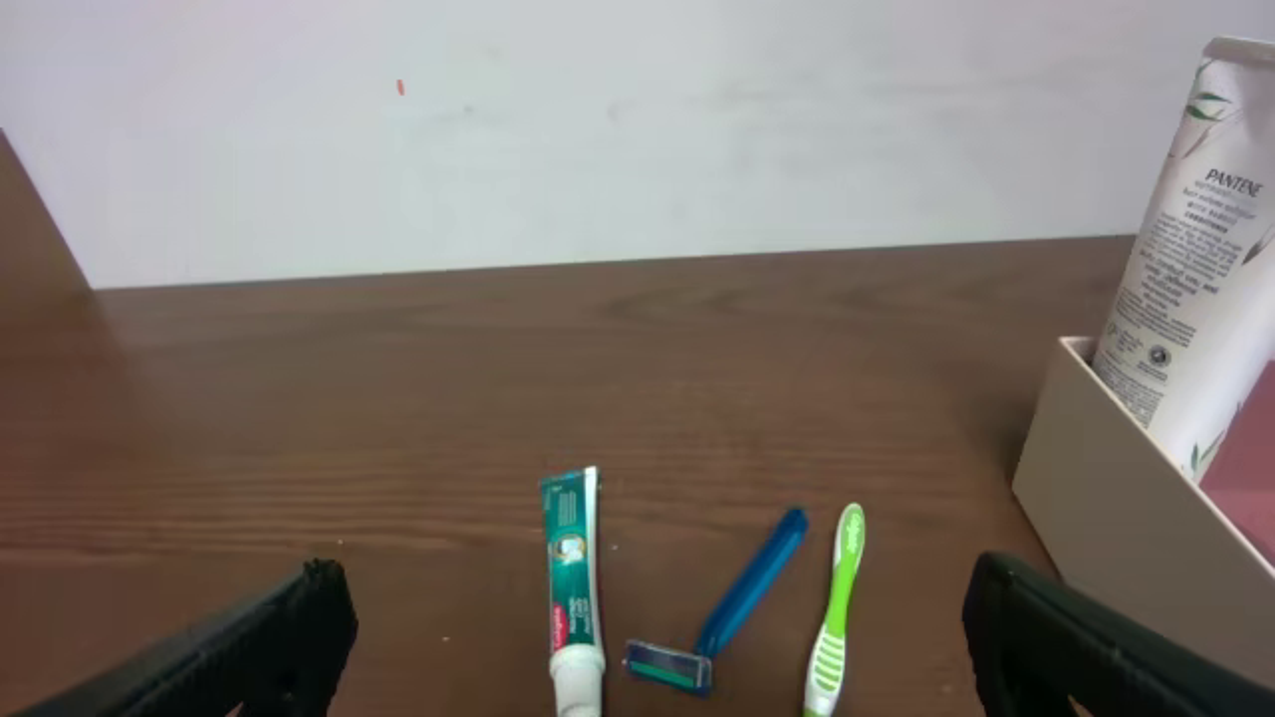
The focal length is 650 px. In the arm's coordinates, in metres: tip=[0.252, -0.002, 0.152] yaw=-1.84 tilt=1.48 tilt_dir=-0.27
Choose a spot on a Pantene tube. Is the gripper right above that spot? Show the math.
Pantene tube: pixel (1188, 331)
Going straight down, the gripper lands: below the image
Offset right in the image ≈ 0.195 m
Offset up in the image ≈ 0.137 m
Image right, in the arm's axes = (cos(yaw), sin(yaw)) = (cos(-1.84), sin(-1.84)) = (-0.266, -0.964)
Image up, in the arm's axes = (-sin(yaw), cos(yaw)) = (0.964, -0.266)
Move = offset right × image right + offset up × image up = 0.195 × (-0.266, -0.964) + 0.137 × (0.964, -0.266) = (0.080, -0.224) m
New position = tip + move = (0.252, -0.002) + (0.080, -0.224) = (0.332, -0.226) m
Distance to move = √(0.080² + (-0.224)²) = 0.238 m
Lined up (within 0.02 m)? 0.238 ≥ 0.02, so no
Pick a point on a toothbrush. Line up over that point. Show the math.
Toothbrush: pixel (825, 676)
Going straight down, the gripper lands: below the image
Offset right in the image ≈ 0.067 m
Offset up in the image ≈ 0.086 m
Image right, in the arm's axes = (cos(yaw), sin(yaw)) = (cos(-1.84), sin(-1.84)) = (-0.266, -0.964)
Image up, in the arm's axes = (-sin(yaw), cos(yaw)) = (0.964, -0.266)
Move = offset right × image right + offset up × image up = 0.067 × (-0.266, -0.964) + 0.086 × (0.964, -0.266) = (0.065, -0.087) m
New position = tip + move = (0.252, -0.002) + (0.065, -0.087) = (0.317, -0.089) m
Distance to move = √(0.065² + (-0.087)²) = 0.109 m
Lined up before moving (within 0.02 m)? 0.109 ≥ 0.02, so no
